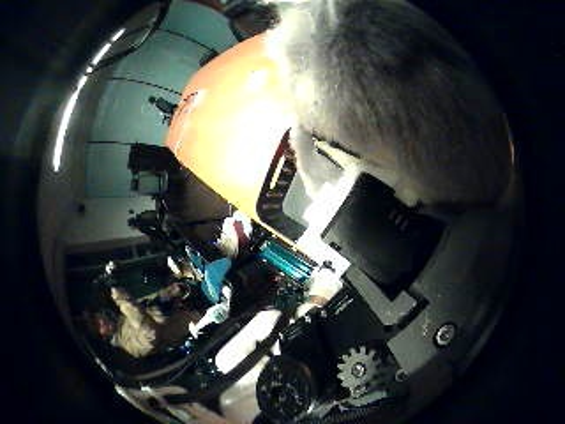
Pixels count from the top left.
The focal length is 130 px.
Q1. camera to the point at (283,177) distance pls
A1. Approx. 0.428m.

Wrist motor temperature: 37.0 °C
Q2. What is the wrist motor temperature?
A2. 37.0 °C

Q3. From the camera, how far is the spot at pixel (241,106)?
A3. Approx. 0.615m.

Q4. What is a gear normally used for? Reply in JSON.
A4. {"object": "gear", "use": "transmitting rotation between moving parts"}

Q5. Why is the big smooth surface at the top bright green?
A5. It isn't green; it's orange.

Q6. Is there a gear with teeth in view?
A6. Yes, a toothed gear is visible near the bottom.

